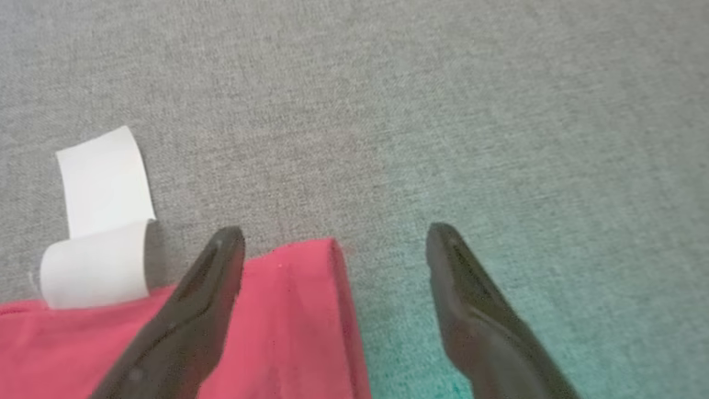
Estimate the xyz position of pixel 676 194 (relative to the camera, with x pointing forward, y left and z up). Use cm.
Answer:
(13.9, -9.6, 0.2)

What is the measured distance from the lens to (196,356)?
76mm

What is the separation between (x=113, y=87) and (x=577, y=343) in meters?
0.164

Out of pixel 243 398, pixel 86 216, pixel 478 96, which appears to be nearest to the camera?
pixel 243 398

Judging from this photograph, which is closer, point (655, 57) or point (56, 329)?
point (56, 329)

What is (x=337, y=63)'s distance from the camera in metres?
0.157

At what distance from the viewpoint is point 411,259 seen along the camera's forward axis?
128 mm

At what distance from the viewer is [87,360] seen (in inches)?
4.38

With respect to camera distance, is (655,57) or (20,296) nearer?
(20,296)

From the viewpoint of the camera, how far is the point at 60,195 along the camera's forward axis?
133 mm

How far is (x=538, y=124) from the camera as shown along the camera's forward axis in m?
0.147

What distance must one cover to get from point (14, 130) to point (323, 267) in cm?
11.8

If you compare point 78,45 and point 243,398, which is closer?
point 243,398

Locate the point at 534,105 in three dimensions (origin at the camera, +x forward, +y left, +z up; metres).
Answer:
(0.151, -0.058, 0.031)

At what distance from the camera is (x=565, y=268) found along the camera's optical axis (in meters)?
0.129

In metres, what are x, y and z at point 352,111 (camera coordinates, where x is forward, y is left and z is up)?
(0.148, 0.001, 0.029)

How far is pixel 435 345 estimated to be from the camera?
0.392ft

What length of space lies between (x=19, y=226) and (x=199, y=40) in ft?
0.282

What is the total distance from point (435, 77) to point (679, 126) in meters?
0.079

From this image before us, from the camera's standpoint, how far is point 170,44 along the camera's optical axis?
0.160 meters

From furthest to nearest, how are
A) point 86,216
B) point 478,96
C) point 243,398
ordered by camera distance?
point 478,96, point 86,216, point 243,398

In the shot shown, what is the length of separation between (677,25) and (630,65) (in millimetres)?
30

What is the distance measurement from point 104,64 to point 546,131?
0.153 metres
